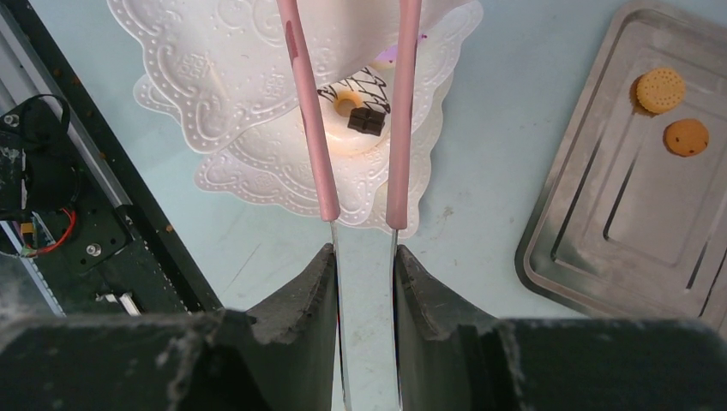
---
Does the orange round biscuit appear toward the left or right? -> Right
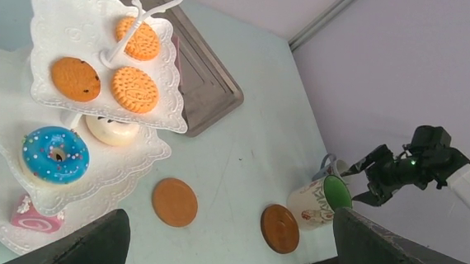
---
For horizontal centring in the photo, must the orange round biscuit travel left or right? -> Right
